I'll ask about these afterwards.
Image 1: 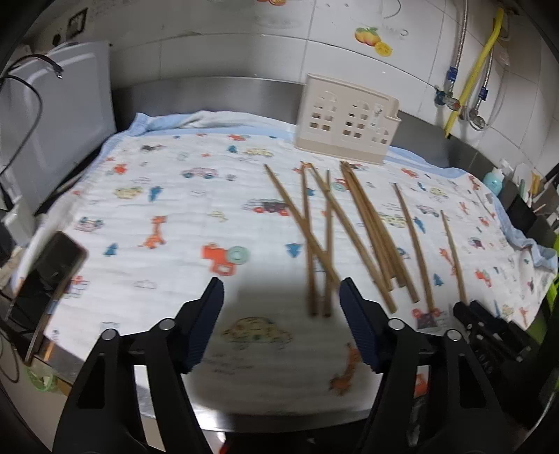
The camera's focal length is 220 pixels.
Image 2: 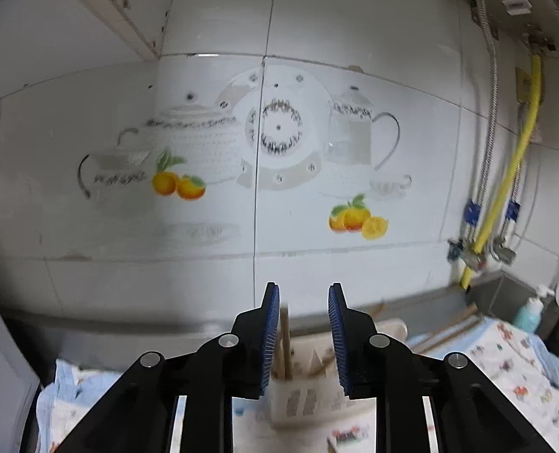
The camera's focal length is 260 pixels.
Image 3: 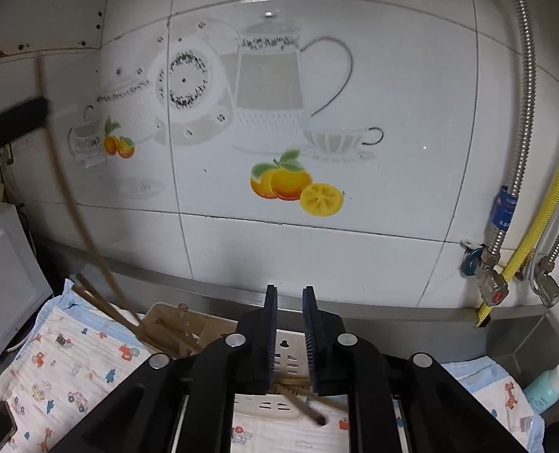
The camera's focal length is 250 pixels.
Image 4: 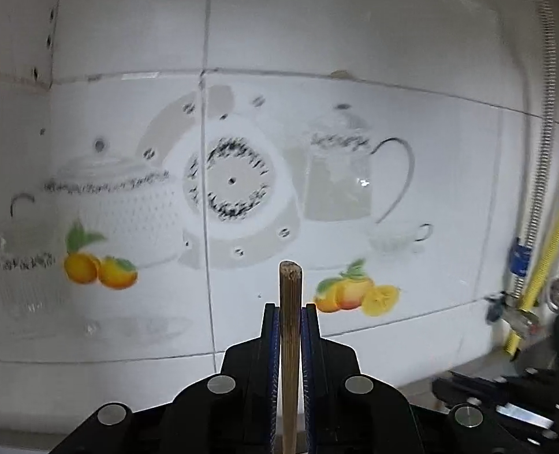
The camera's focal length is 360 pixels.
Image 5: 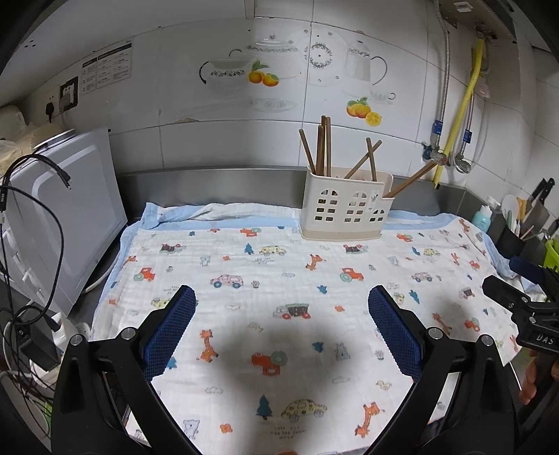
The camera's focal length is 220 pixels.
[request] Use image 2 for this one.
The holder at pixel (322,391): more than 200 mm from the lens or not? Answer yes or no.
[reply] yes
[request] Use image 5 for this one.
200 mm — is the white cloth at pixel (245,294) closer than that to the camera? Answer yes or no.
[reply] no
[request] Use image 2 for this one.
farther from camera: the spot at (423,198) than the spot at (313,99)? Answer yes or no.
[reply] yes
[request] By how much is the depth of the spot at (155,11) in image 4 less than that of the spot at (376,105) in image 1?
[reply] 84 mm
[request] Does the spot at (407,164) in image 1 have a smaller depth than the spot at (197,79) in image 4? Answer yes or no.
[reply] no
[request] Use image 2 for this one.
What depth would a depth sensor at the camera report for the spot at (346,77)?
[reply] ~284 mm
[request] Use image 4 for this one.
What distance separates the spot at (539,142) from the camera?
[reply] ~376 mm
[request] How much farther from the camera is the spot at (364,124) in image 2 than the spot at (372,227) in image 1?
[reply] 59 mm
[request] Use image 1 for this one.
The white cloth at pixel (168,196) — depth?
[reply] ~243 mm
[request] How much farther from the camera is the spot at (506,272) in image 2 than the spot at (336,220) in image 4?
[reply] 180 mm
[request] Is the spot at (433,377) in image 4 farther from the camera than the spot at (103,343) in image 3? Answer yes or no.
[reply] yes
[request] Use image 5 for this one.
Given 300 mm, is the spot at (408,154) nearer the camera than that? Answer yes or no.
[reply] no
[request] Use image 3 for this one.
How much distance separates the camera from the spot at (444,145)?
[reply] ~200 mm
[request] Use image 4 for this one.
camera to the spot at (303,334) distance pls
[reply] ~108 mm
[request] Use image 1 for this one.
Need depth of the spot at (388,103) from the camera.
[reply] ~305 mm
